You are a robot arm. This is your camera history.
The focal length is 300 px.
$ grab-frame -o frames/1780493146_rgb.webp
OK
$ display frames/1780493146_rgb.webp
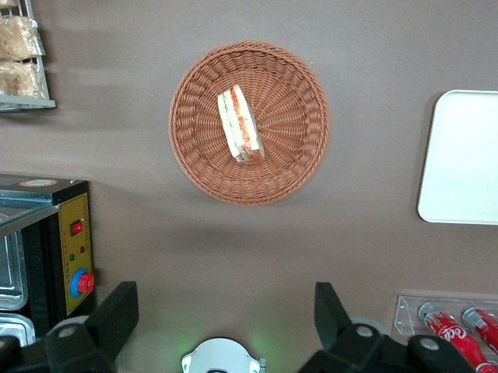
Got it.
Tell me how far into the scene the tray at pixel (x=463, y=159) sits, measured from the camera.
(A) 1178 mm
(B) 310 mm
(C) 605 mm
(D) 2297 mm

C

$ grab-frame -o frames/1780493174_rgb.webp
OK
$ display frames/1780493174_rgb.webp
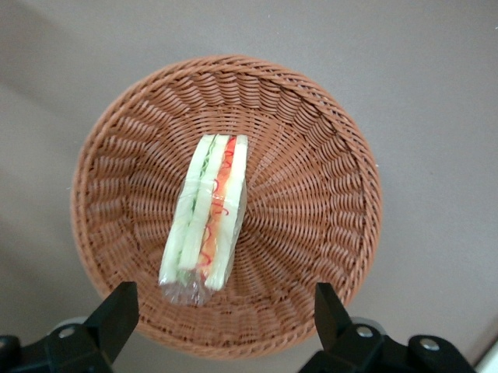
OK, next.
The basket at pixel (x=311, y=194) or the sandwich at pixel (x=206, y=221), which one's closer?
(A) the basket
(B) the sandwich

B

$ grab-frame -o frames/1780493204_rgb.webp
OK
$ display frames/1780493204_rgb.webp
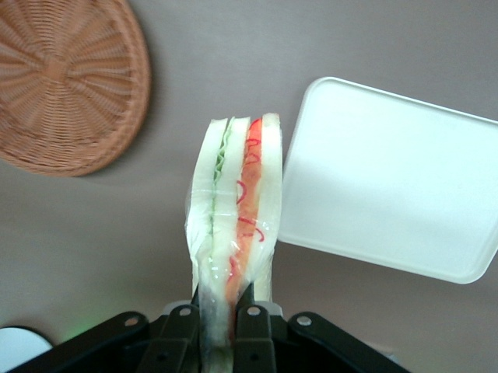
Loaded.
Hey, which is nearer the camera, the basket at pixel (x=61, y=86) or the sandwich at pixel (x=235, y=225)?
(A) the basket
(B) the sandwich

B

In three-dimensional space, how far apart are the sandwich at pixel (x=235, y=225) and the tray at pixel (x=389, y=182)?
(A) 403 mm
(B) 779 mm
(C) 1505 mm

A

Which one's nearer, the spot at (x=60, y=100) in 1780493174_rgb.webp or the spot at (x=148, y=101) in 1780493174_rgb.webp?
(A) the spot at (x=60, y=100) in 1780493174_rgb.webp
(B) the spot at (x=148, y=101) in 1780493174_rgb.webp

B

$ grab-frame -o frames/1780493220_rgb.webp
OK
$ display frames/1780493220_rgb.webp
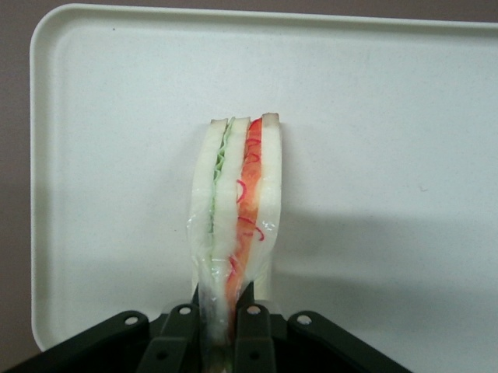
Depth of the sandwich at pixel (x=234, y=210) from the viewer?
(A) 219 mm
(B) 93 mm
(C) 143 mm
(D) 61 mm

C

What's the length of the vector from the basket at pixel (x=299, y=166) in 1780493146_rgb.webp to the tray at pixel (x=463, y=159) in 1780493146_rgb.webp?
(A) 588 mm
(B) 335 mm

B

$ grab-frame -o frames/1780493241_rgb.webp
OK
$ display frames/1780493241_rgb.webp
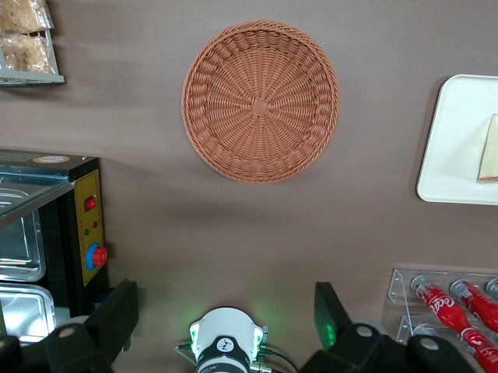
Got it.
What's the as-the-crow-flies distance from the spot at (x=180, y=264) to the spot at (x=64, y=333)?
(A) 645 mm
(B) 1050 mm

A

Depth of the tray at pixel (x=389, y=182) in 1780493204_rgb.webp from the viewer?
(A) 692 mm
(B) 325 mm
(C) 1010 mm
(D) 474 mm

D

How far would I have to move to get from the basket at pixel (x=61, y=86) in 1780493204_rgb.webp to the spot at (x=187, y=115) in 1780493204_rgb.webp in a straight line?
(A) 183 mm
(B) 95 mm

A

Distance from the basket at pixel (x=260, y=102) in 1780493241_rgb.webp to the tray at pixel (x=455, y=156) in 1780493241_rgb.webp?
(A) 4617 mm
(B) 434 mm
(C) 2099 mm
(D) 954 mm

B

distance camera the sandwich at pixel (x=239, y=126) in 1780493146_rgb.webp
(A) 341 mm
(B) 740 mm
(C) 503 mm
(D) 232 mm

C

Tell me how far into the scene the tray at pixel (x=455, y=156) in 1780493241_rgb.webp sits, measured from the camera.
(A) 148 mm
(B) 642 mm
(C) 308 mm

B

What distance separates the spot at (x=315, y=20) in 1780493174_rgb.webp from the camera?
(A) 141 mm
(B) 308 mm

B

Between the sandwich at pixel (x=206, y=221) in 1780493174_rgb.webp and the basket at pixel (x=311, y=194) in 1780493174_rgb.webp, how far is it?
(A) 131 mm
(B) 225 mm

A

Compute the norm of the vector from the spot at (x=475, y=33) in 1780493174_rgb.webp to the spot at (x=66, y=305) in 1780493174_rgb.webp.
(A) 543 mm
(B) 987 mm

A

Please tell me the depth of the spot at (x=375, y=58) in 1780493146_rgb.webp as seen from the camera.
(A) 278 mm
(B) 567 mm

B

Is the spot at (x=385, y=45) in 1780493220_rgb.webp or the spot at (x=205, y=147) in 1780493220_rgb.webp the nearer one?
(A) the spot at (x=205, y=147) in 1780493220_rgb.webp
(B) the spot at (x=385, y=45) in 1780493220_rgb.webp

A

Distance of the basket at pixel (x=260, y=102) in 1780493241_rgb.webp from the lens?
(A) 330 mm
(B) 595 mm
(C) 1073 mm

B

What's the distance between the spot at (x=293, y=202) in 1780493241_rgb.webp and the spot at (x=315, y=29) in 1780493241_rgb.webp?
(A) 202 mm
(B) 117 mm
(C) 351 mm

C

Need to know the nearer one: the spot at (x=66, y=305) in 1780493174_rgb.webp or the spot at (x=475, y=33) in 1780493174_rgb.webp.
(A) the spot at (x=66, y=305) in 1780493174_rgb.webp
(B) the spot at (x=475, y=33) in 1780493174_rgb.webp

B

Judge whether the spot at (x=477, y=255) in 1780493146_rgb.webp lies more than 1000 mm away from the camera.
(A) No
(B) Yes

A

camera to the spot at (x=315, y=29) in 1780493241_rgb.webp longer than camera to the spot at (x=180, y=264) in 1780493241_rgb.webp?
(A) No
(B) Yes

A

